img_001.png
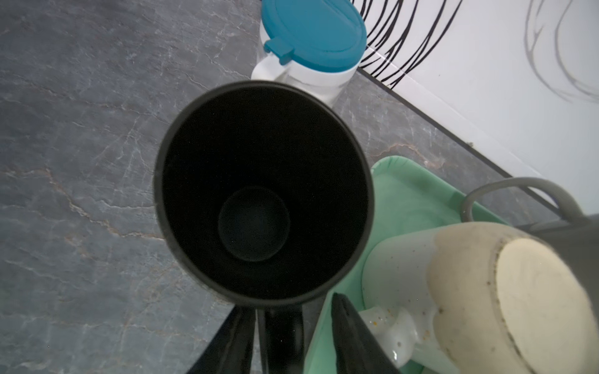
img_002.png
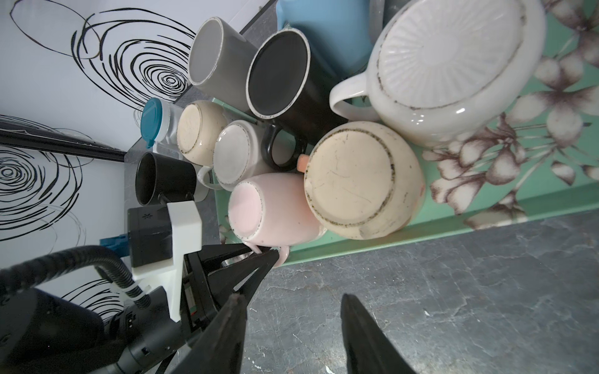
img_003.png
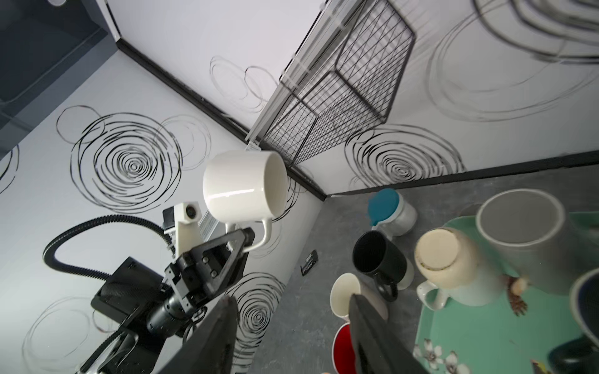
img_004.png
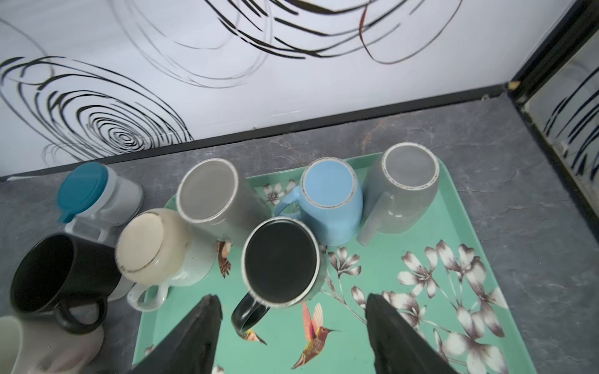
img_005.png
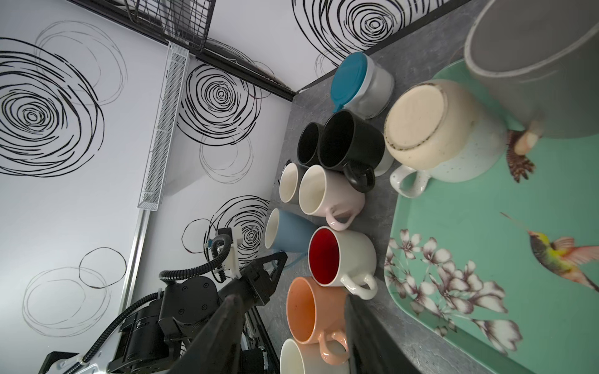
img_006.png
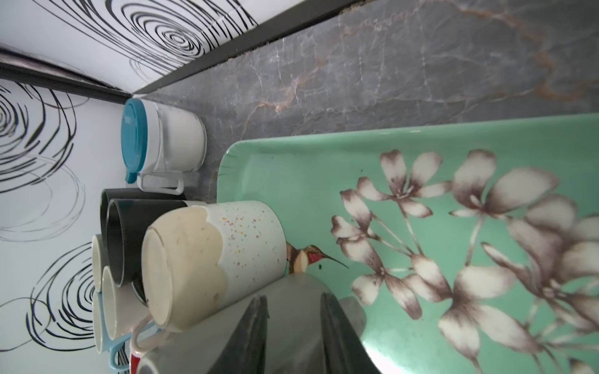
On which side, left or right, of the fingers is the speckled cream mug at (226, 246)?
left
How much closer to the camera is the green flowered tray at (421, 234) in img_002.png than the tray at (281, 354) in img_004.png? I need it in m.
0.065 meters
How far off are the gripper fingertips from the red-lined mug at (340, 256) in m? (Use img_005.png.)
about 0.215 meters
